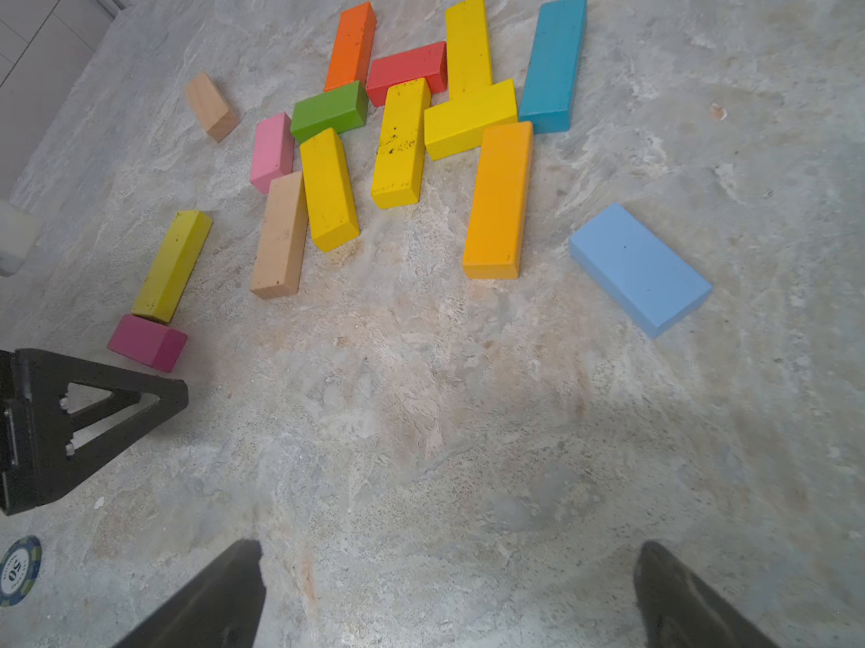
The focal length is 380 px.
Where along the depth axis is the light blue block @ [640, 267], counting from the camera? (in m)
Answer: 0.177
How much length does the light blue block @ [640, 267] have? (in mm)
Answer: 62
